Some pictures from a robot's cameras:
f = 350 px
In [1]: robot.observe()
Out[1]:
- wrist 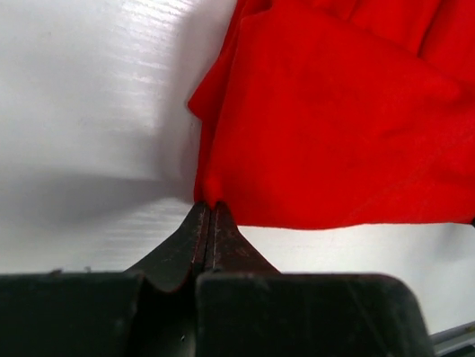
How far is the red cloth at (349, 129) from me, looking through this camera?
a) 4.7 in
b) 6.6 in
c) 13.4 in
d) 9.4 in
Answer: b
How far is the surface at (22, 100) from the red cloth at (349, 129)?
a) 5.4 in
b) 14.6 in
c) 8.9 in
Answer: a
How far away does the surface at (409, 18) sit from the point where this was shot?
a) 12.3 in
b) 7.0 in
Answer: b
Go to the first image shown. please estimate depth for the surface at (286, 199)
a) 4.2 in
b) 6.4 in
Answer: b
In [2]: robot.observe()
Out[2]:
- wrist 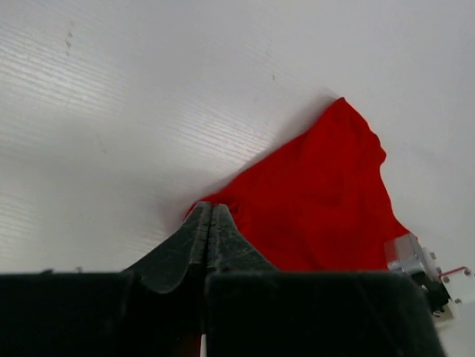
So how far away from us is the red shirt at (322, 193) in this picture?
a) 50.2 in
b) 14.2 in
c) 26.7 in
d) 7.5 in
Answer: b
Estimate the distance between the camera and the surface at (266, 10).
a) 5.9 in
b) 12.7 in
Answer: b
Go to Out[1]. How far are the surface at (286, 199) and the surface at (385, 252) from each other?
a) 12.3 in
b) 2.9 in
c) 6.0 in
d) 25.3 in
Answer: c
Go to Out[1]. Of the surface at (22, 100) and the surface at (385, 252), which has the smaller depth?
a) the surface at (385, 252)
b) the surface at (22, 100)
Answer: b
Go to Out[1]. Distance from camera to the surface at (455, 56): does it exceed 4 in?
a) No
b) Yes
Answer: b
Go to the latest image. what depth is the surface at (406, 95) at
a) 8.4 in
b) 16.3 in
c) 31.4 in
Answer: b
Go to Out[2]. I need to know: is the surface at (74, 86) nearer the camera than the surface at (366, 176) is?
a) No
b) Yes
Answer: b
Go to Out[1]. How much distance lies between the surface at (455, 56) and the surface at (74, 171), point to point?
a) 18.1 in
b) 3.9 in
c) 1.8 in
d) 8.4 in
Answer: d
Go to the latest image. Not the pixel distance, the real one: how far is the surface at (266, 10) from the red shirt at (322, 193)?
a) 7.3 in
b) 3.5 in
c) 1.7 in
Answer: a
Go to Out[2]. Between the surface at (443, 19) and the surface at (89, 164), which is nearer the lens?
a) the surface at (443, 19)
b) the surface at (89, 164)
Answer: b
